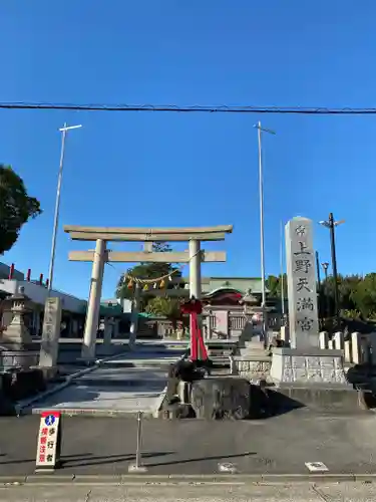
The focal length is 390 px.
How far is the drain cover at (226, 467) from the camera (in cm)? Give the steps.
Edge pixels: (217, 468), (236, 468)
Actual size ≈ 32.0 cm
Size in pixels = 236 - 217 = 19 px
Distance = focal length * actual size / size in pixels = 390 * 32.0 / 19 = 656.8 cm
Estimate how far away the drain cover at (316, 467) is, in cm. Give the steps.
Edge pixels: (305, 466), (327, 466)
Actual size ≈ 36.2 cm
Size in pixels = 327 - 305 = 22 px
Distance = focal length * actual size / size in pixels = 390 * 36.2 / 22 = 641.7 cm
